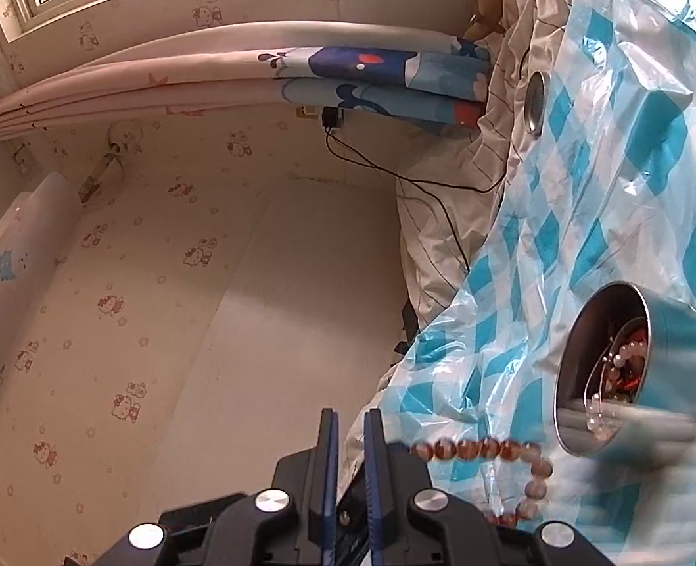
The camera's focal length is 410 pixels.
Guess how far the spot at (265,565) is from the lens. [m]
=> Looks like 0.062 meters.
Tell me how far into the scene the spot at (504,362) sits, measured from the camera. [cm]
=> 45.7 centimeters or so.
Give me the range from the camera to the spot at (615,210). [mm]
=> Close to 243 millimeters.
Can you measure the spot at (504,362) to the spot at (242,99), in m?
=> Around 0.852 meters.
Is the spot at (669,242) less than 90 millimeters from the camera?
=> No
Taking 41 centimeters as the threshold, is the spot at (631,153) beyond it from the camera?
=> No
